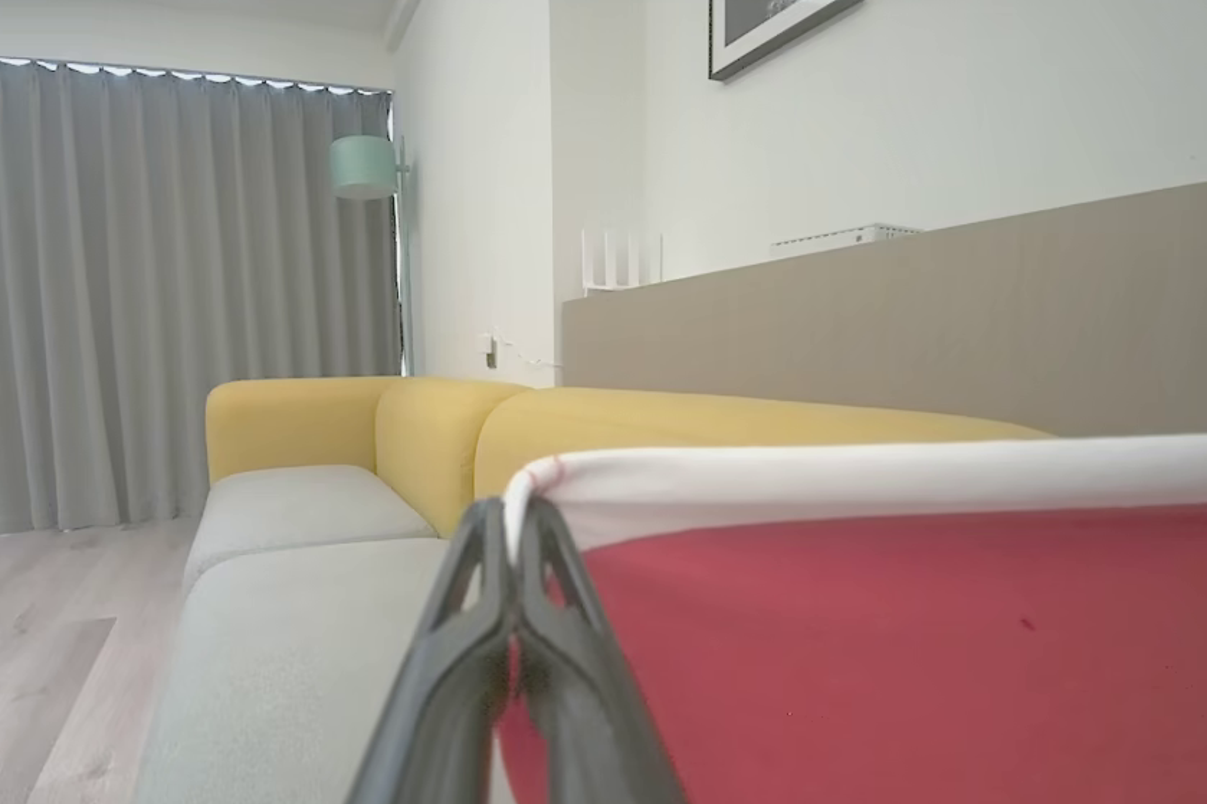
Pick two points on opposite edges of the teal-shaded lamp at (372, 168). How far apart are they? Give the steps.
Physical size ≈ 30.7 cm
Endpoints: (330, 168), (402, 168)
Size in pixels = 402 - 330 = 72 px
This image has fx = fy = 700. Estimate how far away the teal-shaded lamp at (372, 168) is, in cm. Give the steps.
Distance from the camera = focal length × physical size / size in pixels = 700 × 30.7 / 72 = 298.5 cm
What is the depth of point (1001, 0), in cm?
96.9
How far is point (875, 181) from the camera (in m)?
1.21
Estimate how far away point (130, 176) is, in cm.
320.0
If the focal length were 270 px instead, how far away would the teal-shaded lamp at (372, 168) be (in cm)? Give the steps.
Distance from the camera = focal length × physical size / size in pixels = 270 × 30.7 / 72 = 115.1 cm
